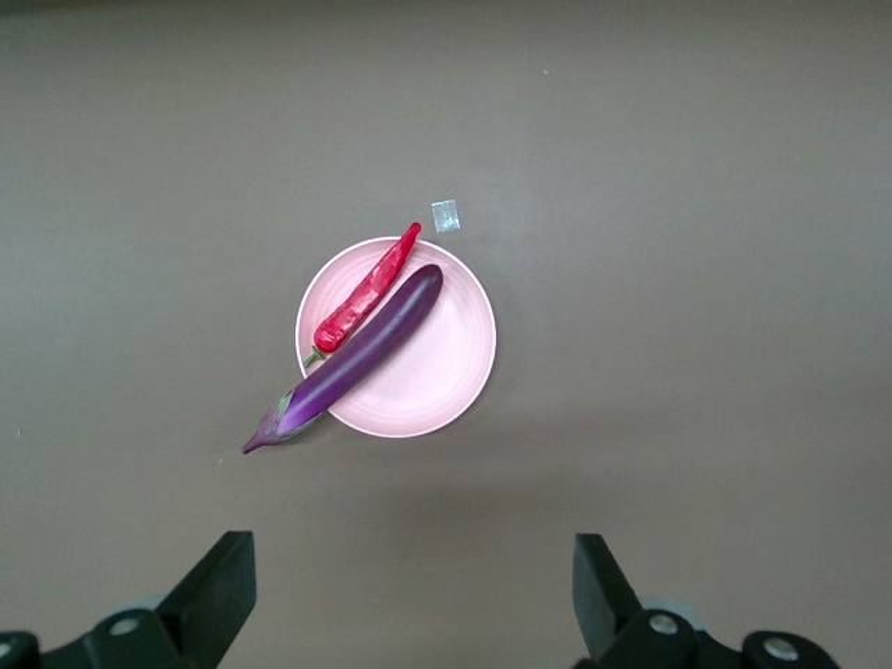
The eggplant is roughly 3.5 cm across.
Tip to tip, the eggplant measures about 24.2 cm.
